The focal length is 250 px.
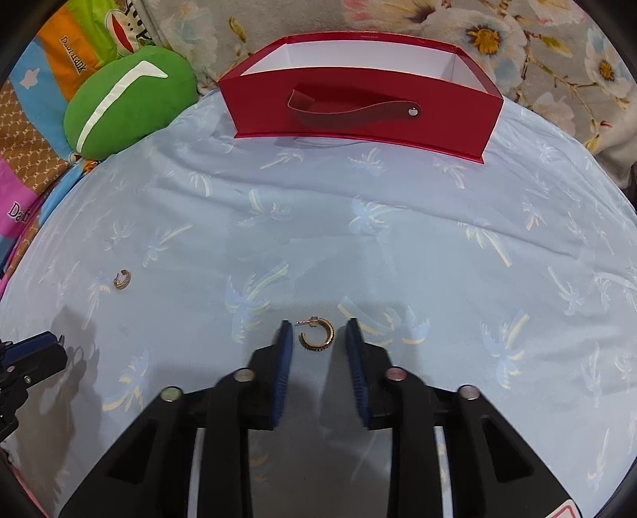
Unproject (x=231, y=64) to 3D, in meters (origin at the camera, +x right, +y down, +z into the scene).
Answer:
(-0.198, -0.456, 0.387)

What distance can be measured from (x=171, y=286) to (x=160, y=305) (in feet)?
0.052

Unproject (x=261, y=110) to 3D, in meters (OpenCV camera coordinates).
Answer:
(-0.071, -0.191, 0.250)

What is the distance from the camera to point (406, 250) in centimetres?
15.7

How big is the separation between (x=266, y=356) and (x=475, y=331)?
116 millimetres

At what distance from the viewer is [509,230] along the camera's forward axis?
0.165 meters

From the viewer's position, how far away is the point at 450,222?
0.560 ft

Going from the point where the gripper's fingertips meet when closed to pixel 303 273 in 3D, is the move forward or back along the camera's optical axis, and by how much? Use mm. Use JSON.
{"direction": "forward", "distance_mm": 22}

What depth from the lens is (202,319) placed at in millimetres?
136

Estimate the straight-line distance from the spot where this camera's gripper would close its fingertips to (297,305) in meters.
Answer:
0.023

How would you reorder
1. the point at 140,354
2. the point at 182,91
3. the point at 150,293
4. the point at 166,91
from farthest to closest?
1. the point at 182,91
2. the point at 166,91
3. the point at 150,293
4. the point at 140,354

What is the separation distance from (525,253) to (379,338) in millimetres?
147

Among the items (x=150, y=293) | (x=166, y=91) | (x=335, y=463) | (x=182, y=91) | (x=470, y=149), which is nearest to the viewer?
(x=335, y=463)

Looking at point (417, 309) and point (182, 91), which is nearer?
point (417, 309)

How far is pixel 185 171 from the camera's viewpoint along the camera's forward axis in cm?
24.5

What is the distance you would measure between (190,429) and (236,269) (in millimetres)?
110

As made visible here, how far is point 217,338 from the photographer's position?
12.8cm

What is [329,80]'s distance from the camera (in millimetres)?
200

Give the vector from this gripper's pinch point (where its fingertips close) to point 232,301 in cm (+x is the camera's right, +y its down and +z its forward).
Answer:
(-5.4, -1.7, 1.3)

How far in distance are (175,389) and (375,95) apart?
0.916ft

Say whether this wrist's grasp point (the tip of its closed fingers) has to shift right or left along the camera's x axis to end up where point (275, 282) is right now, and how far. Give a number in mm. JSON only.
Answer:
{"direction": "left", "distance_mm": 28}

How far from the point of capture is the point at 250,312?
0.449ft

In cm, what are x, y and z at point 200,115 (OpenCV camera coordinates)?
(-21.5, -27.2, 34.2)

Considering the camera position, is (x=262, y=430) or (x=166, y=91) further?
(x=166, y=91)

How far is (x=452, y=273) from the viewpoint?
0.473 ft

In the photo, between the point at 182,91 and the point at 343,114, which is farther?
the point at 182,91

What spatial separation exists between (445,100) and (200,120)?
377 mm
